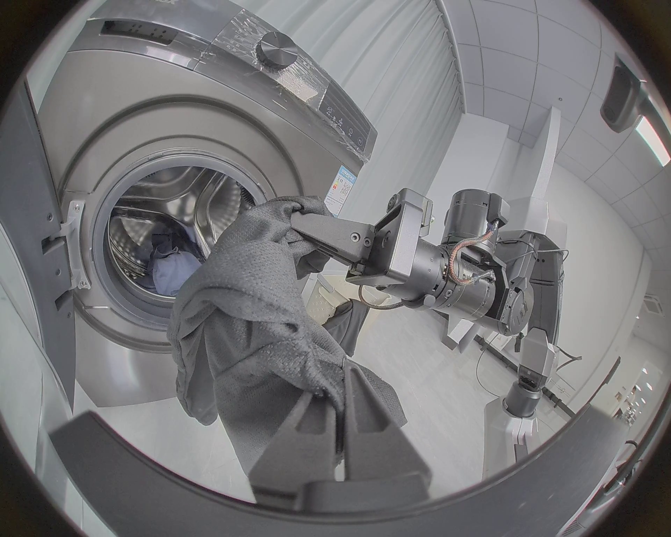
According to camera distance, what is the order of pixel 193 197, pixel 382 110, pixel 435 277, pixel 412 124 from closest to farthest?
pixel 435 277
pixel 193 197
pixel 382 110
pixel 412 124

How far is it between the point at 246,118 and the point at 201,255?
1.581ft

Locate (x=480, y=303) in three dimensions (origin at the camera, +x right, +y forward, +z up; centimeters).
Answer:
(13.9, 14.3, -3.4)

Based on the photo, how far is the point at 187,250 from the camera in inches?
18.32

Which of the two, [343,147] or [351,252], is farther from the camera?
[343,147]

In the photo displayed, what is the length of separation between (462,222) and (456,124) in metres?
3.142

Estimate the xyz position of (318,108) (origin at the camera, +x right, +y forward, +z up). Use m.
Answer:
(-0.027, 0.238, 0.260)

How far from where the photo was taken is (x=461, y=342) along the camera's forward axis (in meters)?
1.527

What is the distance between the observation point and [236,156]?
22.2cm

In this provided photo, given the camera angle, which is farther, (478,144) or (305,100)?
(478,144)

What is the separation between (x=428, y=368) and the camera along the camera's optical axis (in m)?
1.076

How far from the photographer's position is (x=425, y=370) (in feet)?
3.431

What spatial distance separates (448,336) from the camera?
1511 millimetres

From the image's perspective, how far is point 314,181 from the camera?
332mm

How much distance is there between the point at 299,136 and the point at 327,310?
606mm

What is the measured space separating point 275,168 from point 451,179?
2652 millimetres

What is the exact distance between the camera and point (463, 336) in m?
1.508
